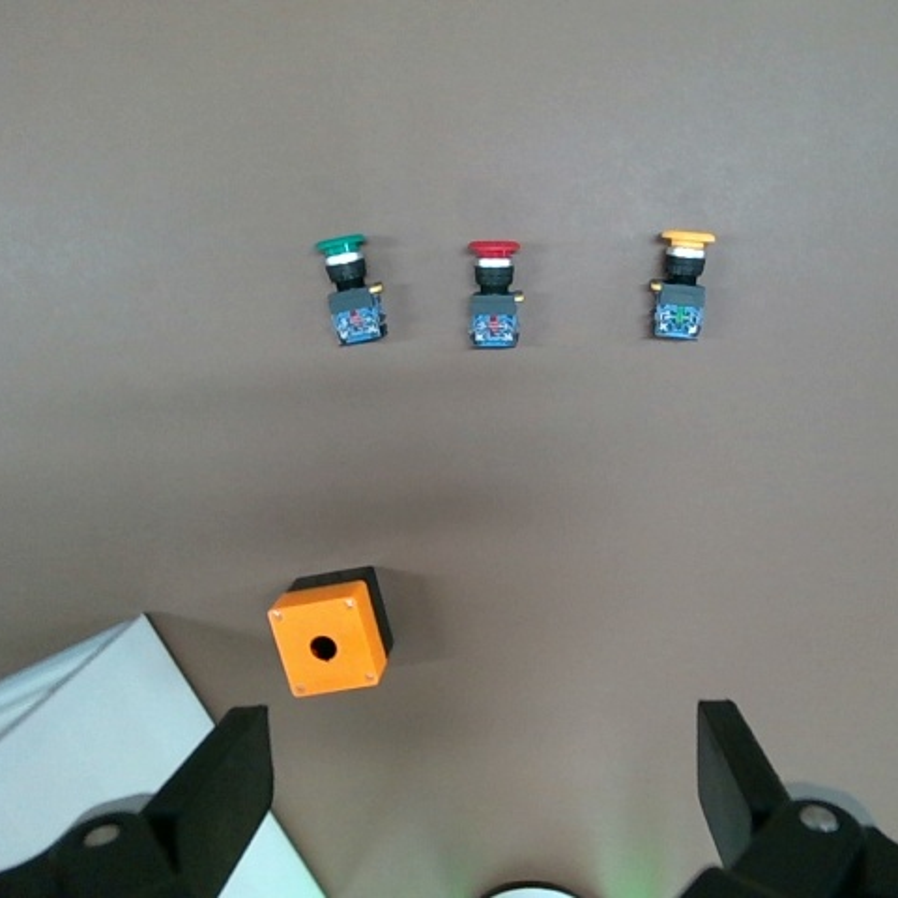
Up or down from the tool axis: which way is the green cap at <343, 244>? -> Up
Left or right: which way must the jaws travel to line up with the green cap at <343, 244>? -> Left
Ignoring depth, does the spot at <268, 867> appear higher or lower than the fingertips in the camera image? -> Lower
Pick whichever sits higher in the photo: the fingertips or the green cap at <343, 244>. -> The green cap at <343, 244>
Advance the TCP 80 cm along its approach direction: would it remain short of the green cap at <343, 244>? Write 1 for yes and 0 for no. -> 0
